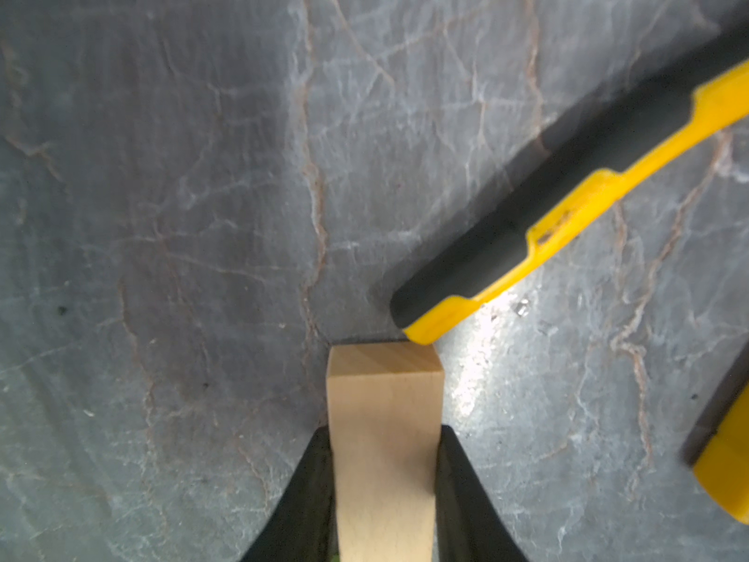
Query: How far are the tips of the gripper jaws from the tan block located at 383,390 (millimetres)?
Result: 28
